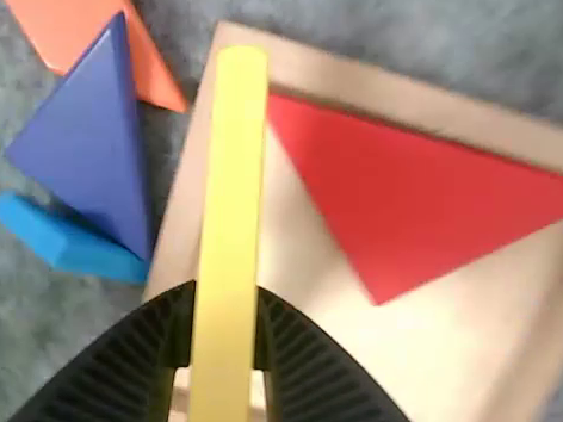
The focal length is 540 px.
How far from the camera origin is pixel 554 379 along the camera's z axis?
0.172m

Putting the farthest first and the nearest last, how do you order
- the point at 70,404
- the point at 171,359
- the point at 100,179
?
the point at 100,179 → the point at 171,359 → the point at 70,404

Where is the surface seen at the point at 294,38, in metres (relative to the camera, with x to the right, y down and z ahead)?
(0.003, -0.046, 0.146)

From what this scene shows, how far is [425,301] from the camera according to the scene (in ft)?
0.557

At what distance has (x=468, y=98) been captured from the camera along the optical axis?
15.4 cm

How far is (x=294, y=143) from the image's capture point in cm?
14.8

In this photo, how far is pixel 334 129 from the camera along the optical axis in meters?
0.146

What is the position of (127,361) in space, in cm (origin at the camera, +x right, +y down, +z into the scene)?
(-2.8, 2.7, 9.7)

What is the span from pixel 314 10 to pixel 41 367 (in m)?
0.140

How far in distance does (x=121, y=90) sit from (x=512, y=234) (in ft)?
0.373

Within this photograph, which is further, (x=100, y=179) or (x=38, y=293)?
(x=38, y=293)

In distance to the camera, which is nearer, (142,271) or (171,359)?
(171,359)

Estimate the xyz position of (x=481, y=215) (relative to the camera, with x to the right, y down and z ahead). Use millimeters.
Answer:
(55, 1, 156)

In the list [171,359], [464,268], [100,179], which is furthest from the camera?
[464,268]

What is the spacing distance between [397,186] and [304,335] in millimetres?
59

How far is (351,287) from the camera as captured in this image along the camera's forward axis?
166 millimetres

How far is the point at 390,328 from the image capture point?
17.3 centimetres

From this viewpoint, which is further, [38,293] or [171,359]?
[38,293]

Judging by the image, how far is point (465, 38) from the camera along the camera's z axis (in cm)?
14.9

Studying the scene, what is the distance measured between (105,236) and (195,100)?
4.6 cm

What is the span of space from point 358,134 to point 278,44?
0.032 meters

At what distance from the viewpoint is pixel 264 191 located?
157 millimetres

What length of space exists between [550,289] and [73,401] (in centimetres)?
13.8
